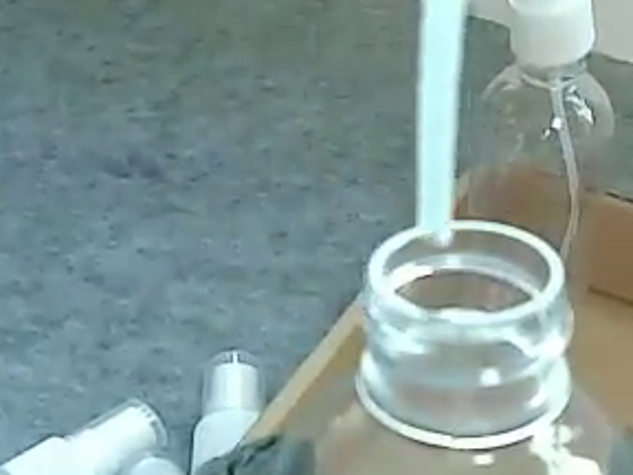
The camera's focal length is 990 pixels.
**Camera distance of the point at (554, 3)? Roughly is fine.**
Approximately 25cm.

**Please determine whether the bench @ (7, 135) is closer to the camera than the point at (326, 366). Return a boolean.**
false

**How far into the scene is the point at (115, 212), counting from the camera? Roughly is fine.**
39cm.

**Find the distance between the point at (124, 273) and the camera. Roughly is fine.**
Roughly 36cm.

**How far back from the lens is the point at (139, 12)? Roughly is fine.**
52cm, roughly.

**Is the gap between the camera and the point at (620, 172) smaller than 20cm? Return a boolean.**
false

